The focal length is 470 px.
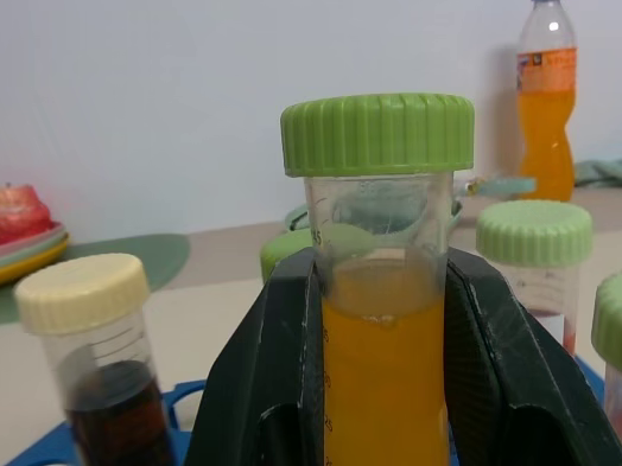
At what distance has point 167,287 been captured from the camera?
1.435 feet

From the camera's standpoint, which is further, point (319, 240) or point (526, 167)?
point (526, 167)

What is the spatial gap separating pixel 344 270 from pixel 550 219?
90 millimetres

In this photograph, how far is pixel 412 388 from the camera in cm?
8.2

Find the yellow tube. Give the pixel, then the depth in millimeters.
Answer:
[382, 325], 81 millimeters

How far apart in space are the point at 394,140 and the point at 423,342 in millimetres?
35

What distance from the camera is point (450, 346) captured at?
0.080 meters

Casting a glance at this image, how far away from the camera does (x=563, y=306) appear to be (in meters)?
0.141

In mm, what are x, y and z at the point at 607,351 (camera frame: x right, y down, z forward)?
(53, 21, 81)

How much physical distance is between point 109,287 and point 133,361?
2.7 centimetres

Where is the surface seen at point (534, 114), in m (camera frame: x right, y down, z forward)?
(0.246, -0.131, 0.500)

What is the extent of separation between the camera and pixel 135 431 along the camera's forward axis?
0.509 feet

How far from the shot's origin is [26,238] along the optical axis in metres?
0.526

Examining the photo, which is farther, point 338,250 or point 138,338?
point 138,338

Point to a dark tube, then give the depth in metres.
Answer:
(102, 381), 0.145 metres

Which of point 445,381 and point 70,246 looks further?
point 70,246

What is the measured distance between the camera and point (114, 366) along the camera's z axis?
14.7 centimetres

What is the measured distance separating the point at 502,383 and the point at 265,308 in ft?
0.119

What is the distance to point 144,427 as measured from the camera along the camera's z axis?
0.157m
